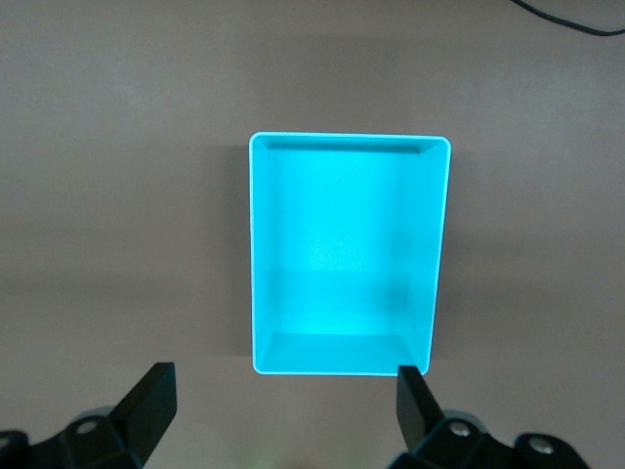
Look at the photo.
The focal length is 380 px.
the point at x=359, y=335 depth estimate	58.5 cm
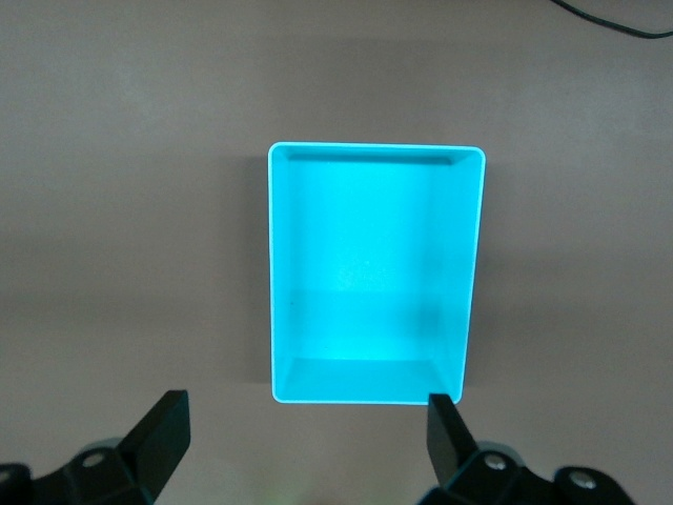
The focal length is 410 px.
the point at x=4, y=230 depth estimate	55.4 cm
